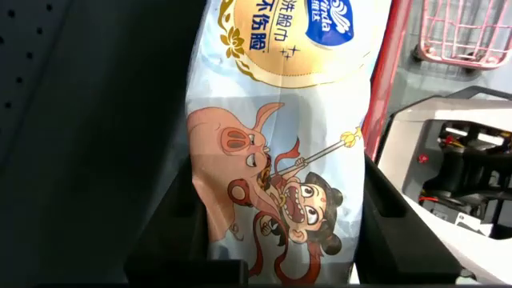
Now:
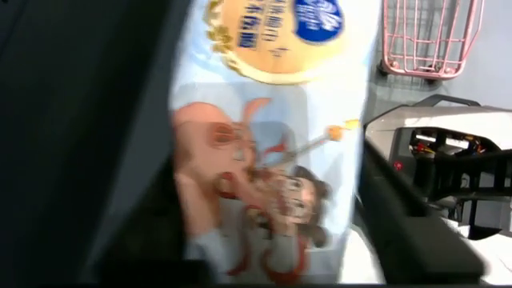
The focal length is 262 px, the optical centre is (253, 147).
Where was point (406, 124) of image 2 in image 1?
[436, 116]
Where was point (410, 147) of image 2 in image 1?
[438, 140]
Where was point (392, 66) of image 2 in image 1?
[428, 52]
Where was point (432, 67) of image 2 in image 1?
[473, 55]
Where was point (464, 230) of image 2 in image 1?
[485, 228]
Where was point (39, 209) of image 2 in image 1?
[94, 187]
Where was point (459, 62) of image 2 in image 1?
[504, 51]
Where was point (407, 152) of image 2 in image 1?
[435, 145]
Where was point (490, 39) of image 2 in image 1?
out of view
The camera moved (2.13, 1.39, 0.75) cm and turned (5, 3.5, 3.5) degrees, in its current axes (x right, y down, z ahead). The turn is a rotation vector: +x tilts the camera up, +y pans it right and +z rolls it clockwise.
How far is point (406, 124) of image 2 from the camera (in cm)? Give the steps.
Match in image 1: (436, 116)
Lens distortion: small
Without the rotation = (436, 116) rotated by (-5, -3.5, -3.5) degrees = (410, 130)
Disparity in y = 130 - 124 = 6 px, too small to triangulate
Depth ≈ 75.3 cm
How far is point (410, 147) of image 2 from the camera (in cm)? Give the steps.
Match in image 1: (438, 140)
Lens distortion: small
Without the rotation = (438, 140) rotated by (-5, -3.5, -3.5) degrees = (415, 152)
Disparity in x = 415 - 410 = 5 px, too small to triangulate
Depth ≈ 73.6 cm
